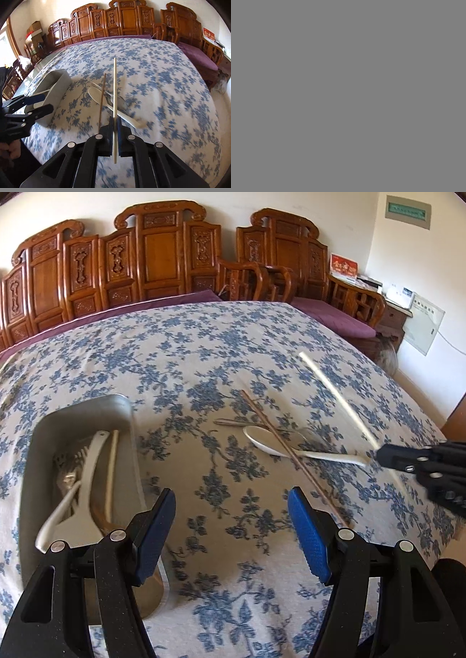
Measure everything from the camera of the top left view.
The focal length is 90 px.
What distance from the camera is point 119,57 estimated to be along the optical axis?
36.3 cm

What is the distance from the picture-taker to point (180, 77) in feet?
0.79

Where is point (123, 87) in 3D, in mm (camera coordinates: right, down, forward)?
(23, -29, 248)

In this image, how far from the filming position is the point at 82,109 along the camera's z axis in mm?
222

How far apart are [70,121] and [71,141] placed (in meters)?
0.05

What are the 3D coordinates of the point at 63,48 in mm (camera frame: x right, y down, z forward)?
(-914, -858, 1202)

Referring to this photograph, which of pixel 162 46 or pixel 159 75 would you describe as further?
pixel 162 46

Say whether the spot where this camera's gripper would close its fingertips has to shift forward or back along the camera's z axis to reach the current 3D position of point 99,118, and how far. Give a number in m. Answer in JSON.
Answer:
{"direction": "forward", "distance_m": 0.069}

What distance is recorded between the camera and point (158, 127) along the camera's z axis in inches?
6.44

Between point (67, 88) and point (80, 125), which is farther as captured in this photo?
point (67, 88)

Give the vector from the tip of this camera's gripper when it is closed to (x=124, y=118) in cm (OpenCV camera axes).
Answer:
(2.0, 0.6, 5.5)

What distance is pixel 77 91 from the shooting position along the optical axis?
26.7 centimetres

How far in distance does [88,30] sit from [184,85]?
1476 mm

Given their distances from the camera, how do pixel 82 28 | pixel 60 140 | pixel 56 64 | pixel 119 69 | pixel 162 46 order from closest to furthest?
pixel 60 140
pixel 119 69
pixel 162 46
pixel 56 64
pixel 82 28

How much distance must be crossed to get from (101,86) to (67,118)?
0.14 m

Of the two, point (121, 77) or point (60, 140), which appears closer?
point (60, 140)

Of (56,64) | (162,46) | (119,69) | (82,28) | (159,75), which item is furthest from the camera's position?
(82,28)

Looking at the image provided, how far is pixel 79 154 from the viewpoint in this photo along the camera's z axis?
0.06m

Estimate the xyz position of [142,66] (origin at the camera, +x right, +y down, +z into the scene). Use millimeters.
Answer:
(102, -113, 299)

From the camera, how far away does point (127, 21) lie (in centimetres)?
88.2

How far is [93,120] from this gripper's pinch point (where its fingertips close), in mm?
87

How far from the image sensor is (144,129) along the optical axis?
6.59 inches

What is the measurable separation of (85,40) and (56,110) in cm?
139.5

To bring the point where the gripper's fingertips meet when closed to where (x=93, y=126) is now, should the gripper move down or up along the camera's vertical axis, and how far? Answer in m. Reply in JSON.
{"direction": "down", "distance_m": 0.028}

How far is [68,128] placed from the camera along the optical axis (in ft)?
0.62

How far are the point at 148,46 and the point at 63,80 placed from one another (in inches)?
18.09

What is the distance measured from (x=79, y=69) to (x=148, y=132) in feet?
1.17
